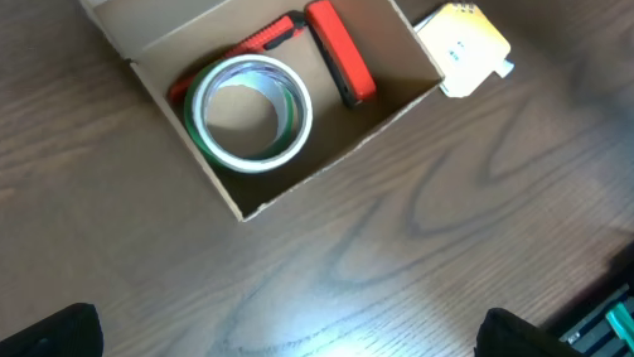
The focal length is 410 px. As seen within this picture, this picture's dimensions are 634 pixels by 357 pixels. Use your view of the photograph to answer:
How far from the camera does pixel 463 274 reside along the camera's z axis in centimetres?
41.3

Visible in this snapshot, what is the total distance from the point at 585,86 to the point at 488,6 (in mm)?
138

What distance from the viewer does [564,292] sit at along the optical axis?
43.5cm

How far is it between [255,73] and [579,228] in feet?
1.215

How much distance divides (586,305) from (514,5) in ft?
1.059

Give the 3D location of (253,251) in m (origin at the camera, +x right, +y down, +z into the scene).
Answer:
(-0.059, 0.067, 0.373)

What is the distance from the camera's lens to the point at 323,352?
14.81 inches

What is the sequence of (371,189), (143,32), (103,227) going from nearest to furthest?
(143,32), (103,227), (371,189)

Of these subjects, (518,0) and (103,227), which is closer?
(103,227)

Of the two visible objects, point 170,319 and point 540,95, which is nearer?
point 170,319

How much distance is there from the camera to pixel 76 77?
1.170 ft

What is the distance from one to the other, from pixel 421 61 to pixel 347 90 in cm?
8.1

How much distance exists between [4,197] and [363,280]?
13.01 inches

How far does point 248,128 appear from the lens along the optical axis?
384mm

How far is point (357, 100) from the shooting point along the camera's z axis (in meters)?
0.382

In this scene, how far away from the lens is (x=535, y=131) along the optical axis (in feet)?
1.471

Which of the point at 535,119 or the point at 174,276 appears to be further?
the point at 535,119

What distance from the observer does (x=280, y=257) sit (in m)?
0.378

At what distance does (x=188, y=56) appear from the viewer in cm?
32.9

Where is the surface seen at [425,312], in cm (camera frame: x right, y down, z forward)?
(10.3, 12.9, 40.1)

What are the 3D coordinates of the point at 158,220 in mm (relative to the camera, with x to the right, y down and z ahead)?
(-144, 37, 358)

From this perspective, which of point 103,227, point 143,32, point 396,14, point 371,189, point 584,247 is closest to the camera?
point 143,32

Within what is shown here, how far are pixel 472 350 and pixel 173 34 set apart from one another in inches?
15.32
